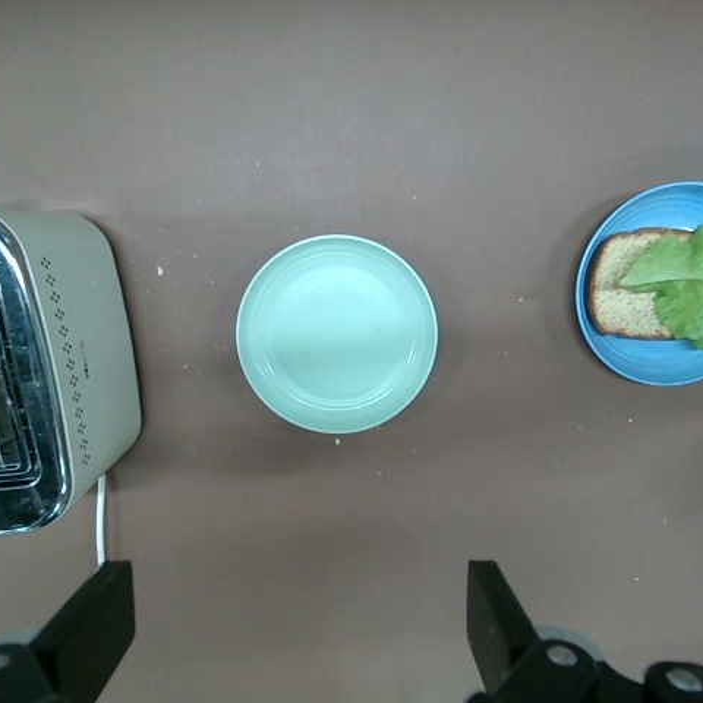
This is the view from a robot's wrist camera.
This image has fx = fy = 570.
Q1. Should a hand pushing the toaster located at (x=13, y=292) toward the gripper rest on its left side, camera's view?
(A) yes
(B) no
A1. (A)

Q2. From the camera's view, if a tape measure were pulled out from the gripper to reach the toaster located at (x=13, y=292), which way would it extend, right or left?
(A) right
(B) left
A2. (B)

